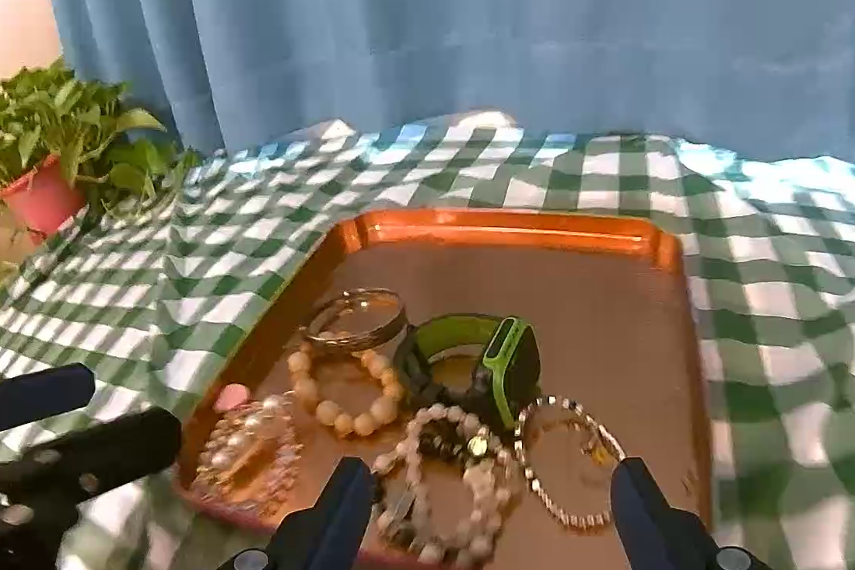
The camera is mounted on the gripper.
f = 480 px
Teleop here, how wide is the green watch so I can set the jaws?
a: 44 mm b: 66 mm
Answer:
b: 66 mm
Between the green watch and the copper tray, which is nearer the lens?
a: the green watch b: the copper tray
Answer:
a: the green watch
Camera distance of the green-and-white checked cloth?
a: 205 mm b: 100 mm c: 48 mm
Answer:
a: 205 mm
